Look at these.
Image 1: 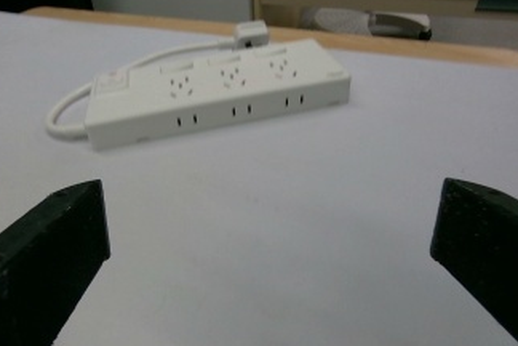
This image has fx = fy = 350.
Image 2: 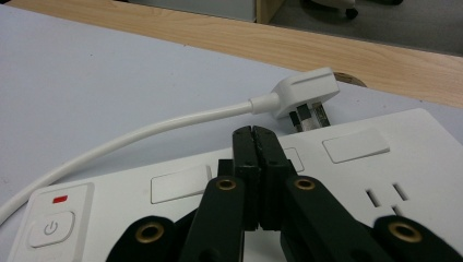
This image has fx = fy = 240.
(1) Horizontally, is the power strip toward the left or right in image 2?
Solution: right
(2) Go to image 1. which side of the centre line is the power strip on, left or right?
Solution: left
